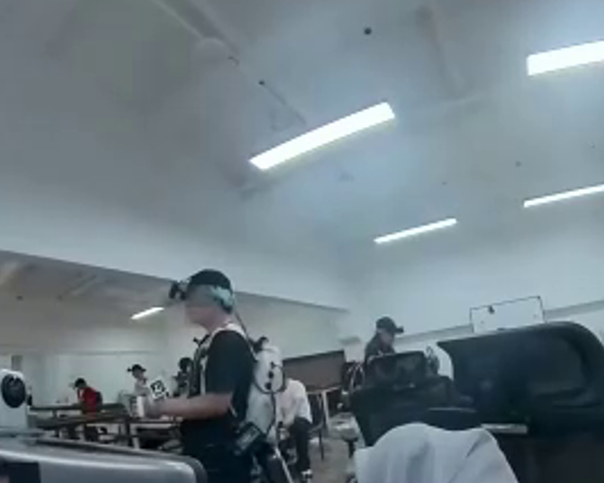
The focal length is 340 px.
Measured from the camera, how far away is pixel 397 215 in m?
5.733

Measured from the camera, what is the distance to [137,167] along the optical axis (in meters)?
3.995

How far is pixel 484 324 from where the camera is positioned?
477.4cm

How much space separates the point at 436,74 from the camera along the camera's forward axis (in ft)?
10.474

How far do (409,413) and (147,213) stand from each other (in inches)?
140.89

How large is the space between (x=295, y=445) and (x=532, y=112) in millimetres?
4658

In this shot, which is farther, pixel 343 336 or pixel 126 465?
pixel 343 336

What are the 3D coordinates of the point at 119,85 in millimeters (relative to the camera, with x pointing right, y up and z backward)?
(-1739, 1501, -3234)

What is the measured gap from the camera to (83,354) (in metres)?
4.828

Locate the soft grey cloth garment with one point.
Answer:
[427,472]

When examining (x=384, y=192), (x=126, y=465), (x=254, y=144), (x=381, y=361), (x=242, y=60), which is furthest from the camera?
(x=384, y=192)

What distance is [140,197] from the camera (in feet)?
12.997

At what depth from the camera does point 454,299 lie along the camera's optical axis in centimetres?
508.6

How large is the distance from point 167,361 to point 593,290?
708.3cm

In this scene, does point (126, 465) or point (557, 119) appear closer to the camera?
point (126, 465)

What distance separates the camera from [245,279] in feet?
15.824

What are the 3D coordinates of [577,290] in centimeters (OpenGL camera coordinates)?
(413.7, -56.2, -413.3)

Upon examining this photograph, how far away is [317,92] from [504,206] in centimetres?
347.3
